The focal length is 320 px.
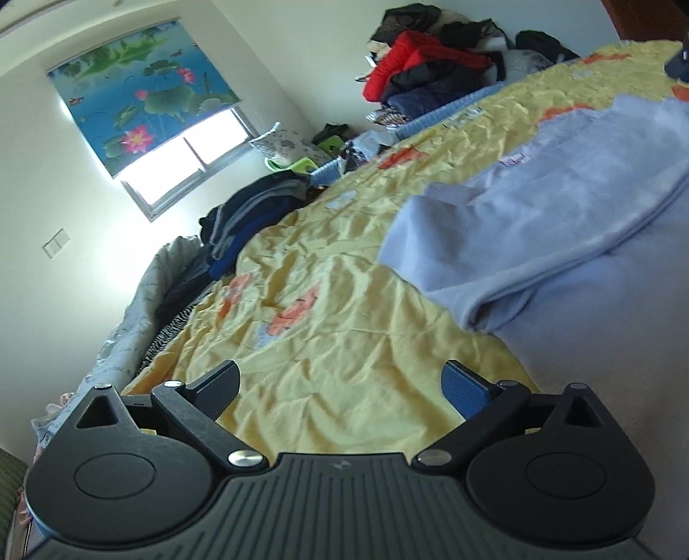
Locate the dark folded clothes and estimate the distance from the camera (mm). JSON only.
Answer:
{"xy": [254, 211], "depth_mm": 688}

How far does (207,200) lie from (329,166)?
4.436ft

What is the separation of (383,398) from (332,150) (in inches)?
94.75

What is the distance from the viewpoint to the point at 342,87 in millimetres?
2278

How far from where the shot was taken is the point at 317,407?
19.8 centimetres

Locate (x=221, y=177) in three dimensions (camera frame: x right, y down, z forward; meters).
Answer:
(-0.873, -0.793, 2.142)

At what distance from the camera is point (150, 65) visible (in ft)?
5.591

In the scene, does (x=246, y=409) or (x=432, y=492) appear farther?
(x=246, y=409)

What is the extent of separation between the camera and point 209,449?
62mm

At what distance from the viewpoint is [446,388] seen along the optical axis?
0.130m

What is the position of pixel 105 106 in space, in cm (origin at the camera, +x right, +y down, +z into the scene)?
(-162.1, -123.5, 150.7)

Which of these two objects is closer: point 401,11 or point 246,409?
point 246,409

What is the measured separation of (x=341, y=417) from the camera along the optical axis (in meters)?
0.181

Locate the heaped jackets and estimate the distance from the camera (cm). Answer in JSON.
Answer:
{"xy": [431, 65], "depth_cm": 123.1}

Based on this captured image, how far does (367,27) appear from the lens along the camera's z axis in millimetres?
1793

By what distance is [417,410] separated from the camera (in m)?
0.154

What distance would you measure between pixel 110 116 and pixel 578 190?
2464 millimetres

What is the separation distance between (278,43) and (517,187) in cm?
293.0

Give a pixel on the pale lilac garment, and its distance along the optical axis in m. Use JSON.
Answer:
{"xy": [538, 224], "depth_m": 0.193}

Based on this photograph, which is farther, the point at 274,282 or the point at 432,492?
the point at 274,282

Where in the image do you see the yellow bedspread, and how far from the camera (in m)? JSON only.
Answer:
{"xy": [327, 302], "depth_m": 0.296}
